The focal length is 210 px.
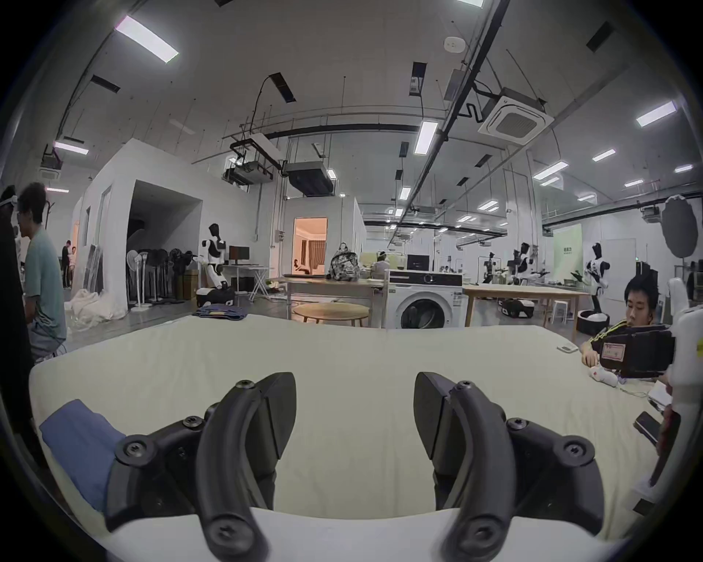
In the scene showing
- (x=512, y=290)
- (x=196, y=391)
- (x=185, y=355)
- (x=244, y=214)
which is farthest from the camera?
(x=244, y=214)

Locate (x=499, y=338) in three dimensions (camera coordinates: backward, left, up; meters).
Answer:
(-0.809, -0.701, -0.270)

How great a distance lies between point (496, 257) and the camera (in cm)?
581.7

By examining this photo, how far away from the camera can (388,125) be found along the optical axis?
3362mm

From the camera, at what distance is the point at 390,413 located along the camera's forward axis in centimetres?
38.2

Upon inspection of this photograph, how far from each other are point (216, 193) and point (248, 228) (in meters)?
1.566

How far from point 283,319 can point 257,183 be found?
616.0 centimetres

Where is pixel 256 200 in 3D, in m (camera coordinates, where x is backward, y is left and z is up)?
(-5.787, 2.989, 2.555)

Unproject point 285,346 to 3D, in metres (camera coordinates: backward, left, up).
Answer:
(-0.710, 0.240, -0.234)

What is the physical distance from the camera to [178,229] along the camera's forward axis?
153.77 inches

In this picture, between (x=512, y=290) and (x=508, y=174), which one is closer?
(x=512, y=290)

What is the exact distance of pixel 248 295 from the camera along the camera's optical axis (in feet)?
16.229

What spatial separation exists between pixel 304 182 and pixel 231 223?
235.3cm

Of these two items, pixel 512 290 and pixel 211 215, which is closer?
pixel 512 290

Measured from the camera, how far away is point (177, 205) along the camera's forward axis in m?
3.732

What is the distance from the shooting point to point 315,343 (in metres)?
0.770

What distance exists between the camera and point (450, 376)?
0.531 metres

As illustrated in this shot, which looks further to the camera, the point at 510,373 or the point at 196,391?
the point at 510,373

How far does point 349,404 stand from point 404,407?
0.124 m

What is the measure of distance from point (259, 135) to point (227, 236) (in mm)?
2810

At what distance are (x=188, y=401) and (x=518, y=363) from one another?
962 mm

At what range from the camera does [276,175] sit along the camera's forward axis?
18.884 feet

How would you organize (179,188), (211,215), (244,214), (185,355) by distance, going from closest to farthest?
1. (185,355)
2. (179,188)
3. (211,215)
4. (244,214)
